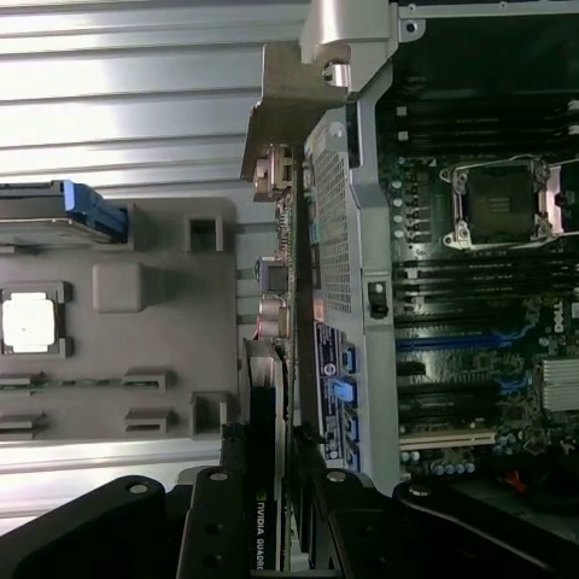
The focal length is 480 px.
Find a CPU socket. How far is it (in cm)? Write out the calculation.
Position in the image: (498, 199)
Edge pixels: (452, 206), (544, 202)
Apparent span = √((544 - 452)² + (206 - 202)²) = 92 px
Physical span ≈ 7.9 cm
Depth = focal length · physical span / apparent span = 480 · 7.9 / 92 = 41.2 cm
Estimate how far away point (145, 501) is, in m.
0.094
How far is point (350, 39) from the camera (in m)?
0.250
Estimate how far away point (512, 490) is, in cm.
38.1
